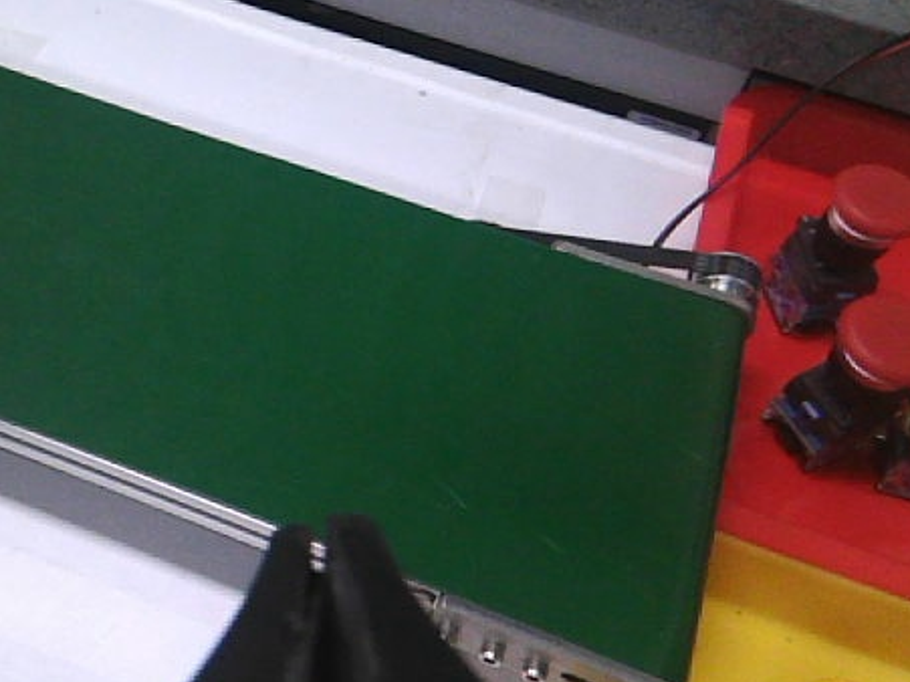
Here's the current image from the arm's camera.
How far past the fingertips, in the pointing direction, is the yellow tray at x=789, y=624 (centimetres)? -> ~21.4 centimetres
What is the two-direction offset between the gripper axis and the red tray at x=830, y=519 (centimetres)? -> Right 20.1 centimetres / down 14.0 centimetres
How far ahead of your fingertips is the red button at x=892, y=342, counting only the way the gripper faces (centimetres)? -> ~23.7 centimetres
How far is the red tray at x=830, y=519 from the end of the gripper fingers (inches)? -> ~13.8 inches
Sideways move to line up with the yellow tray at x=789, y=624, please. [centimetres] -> Right 17.2 centimetres
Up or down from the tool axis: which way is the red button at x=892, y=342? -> Down
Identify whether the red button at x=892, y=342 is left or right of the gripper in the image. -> Right
